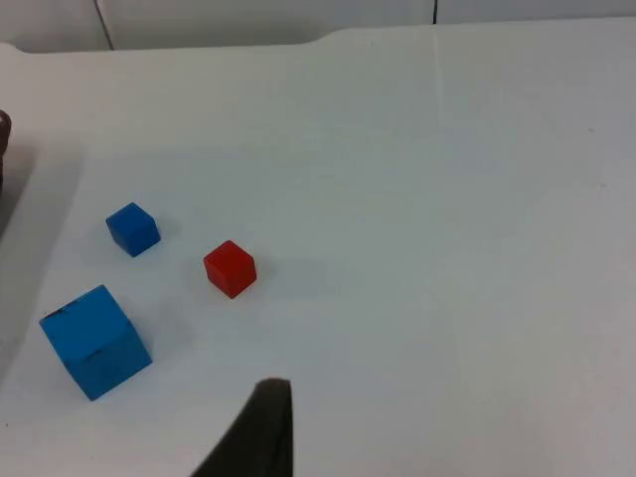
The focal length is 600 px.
Looking through the camera, the large blue block located at (95, 340) is about 408 millimeters away.
Measured from the camera, the surface at (447, 120) is 608 millimeters away.
The surface at (582, 80) and the surface at (211, 234) differ in depth, and the closer of them is the surface at (211, 234).
Relative to the camera, the surface at (330, 281) sits at a depth of 487 millimeters.
